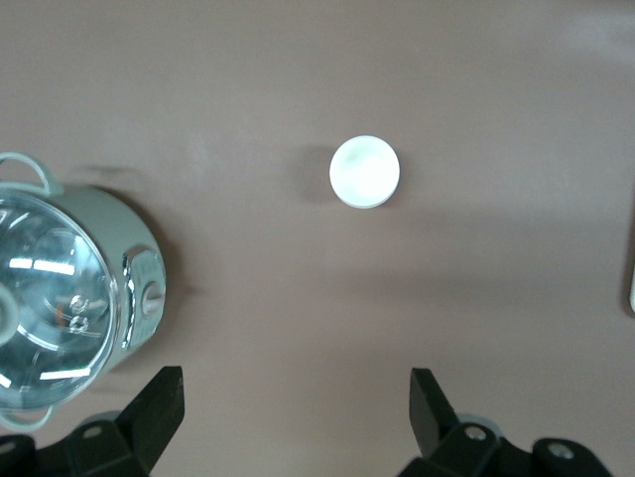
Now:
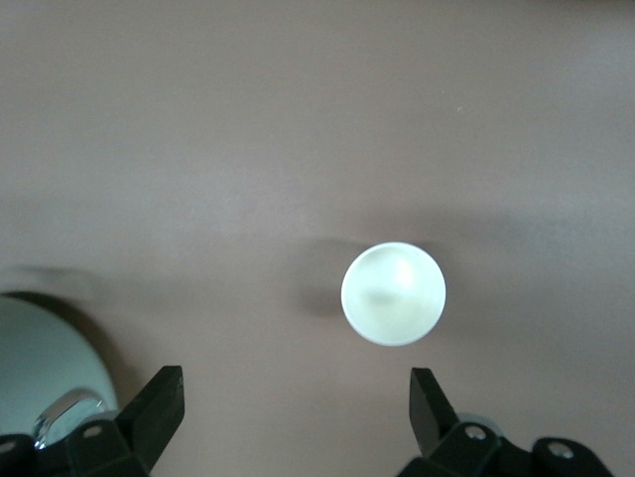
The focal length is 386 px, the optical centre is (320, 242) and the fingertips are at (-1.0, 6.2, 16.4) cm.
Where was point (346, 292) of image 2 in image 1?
[333, 170]
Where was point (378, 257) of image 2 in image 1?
[354, 149]
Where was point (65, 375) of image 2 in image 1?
[132, 233]
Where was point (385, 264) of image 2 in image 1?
[360, 156]
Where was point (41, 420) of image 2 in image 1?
[124, 257]
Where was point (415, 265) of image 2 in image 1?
[380, 156]
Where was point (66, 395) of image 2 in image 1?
[136, 245]
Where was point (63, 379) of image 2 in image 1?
[131, 235]
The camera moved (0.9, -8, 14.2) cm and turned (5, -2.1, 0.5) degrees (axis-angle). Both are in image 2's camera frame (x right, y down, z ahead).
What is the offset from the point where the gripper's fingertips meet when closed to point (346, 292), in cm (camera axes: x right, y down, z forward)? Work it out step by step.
In image 1: (333, 170)
Lens distortion: small
Without the rotation = (333, 170) rotated by (-5, 2.1, -0.5) degrees = (346, 204)
Parallax in y = 204 - 292 = -88 px
Pixels from centre = 204 - 242 = -38 px
Depth = (focal length * move down - pixels from centre * move ahead) / parallax = (386 * (-8) - (-38) * 14.2) / (-88) = (-3088 - (-539.6)) / (-88) = -2548.4 / (-88) = 29.0 cm
Right of the camera = (x - centre x) * depth / focal length = (346 - 320) * 29.0 / 386 = 2.0 cm
Down from the camera = (y - centre y) * depth / focal length = (292 - 242) * 29.0 / 386 = 3.8 cm
Offset = (right, down, depth) - fingertips = (2.0, 3.8, 29.0) - (-1.0, 6.2, 16.4) = (3.0, -2.4, 12.6) cm
Between the fingers? no
